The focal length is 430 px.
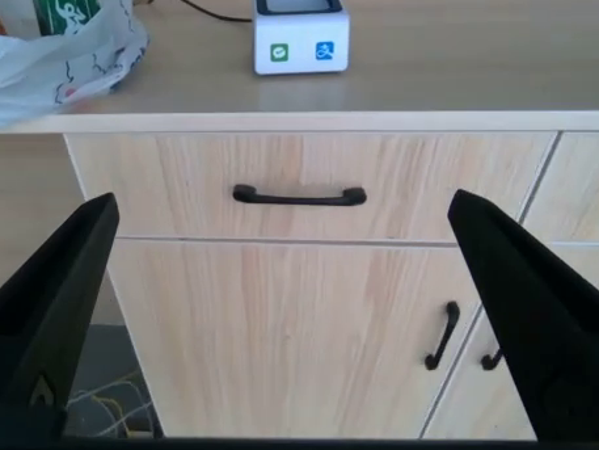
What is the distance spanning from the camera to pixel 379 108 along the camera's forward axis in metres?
0.397

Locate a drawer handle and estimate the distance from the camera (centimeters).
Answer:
(299, 200), 41.6 centimeters

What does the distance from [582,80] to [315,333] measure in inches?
16.03

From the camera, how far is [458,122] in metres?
0.396

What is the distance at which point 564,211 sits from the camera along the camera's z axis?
0.475 m

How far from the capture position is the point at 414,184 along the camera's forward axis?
0.434 m

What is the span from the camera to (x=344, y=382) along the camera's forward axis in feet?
2.084

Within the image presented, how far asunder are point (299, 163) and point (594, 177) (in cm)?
29.3

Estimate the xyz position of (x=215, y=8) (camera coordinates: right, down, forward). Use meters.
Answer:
(-0.133, -0.341, 0.663)

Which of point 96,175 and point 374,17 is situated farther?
point 374,17

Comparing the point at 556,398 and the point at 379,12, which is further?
the point at 379,12

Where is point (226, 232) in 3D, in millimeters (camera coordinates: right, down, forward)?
(-80, 9, 457)

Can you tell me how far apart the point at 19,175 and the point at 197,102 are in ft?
2.502

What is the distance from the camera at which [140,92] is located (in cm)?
40.7

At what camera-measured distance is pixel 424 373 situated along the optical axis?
0.625 m

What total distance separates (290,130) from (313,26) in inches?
4.64

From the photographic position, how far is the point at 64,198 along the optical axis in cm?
96.1

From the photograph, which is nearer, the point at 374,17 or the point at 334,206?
the point at 334,206
